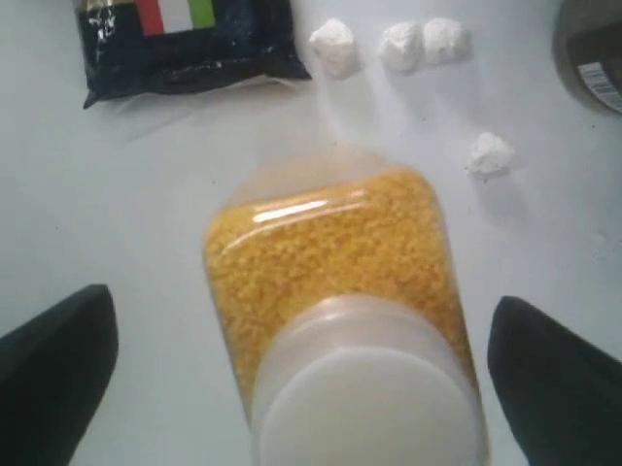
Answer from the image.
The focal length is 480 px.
When the spaghetti pack is dragged toward the photo's centre, which side of it leads, left or right?
Right
Were the spaghetti pack exchanged with an item placed at the very middle of the picture, in which direction, right or left, would the spaghetti pack be carried?
Right
